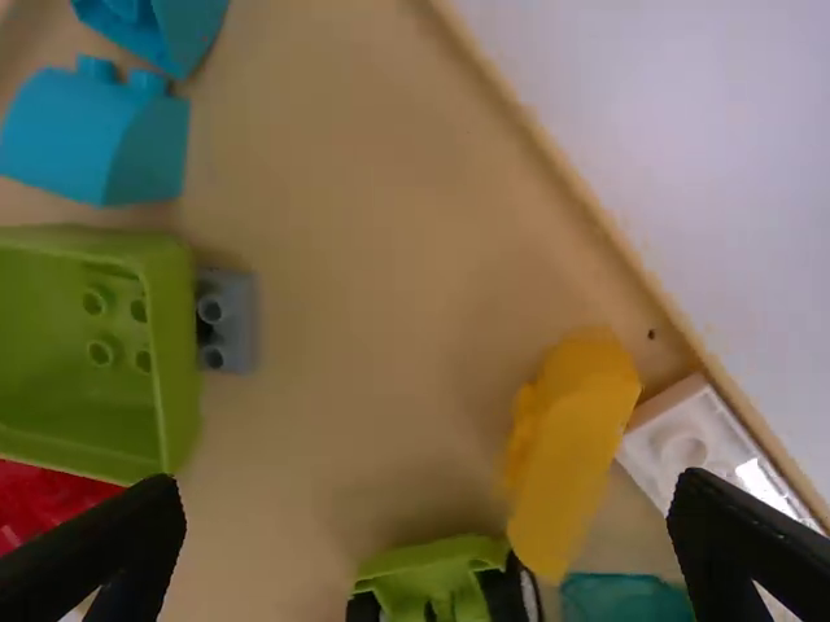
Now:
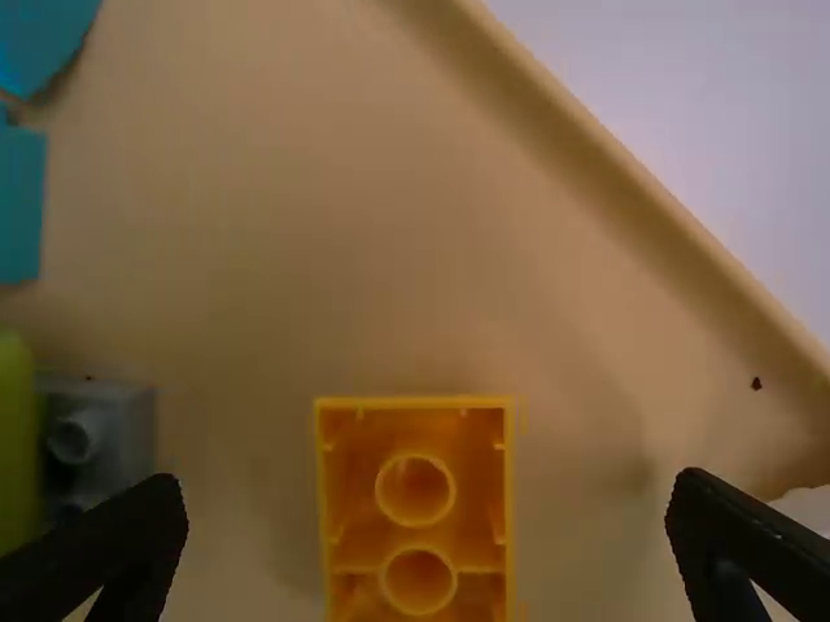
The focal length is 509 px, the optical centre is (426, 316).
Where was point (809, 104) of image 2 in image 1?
[729, 139]
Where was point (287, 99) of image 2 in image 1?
[350, 91]
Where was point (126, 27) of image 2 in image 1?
[243, 26]
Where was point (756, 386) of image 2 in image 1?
[651, 336]
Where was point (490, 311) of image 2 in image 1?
[475, 259]
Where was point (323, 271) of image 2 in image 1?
[364, 216]
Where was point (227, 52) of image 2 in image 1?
[311, 52]
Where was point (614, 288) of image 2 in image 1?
[562, 255]
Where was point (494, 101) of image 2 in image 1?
[495, 111]
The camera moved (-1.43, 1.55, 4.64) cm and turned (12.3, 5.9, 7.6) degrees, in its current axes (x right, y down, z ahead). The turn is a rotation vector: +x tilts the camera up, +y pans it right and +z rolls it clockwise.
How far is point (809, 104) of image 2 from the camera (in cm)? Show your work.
In image 1: (729, 139)
Lens distortion: small
Without the rotation = (729, 139) rotated by (-12.3, -5.9, -7.6) degrees = (632, 229)
Parallax in x = 632 - 809 = -177 px
Pixels from centre = 632 - 426 = 206 px
Depth = (focal length * move right - pixels from centre * move ahead) / parallax = (509 * (-1.43) - 206 * 4.64) / (-177) = (-727.87 - 955.84) / (-177) = -1683.71 / (-177) = 9.5 cm
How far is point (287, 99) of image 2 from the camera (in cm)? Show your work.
In image 1: (350, 91)
Lens distortion: small
Without the rotation = (350, 91) rotated by (-12.3, -5.9, -7.6) degrees = (281, 223)
Parallax in y = 223 - 99 = 124 px
Pixels from centre = 223 - 316 = -93 px
Depth = (focal length * move down - pixels from centre * move ahead) / parallax = (509 * 1.55 - (-93) * 4.64) / 124 = (788.95 - (-431.52)) / 124 = 1220.47 / 124 = 9.8 cm
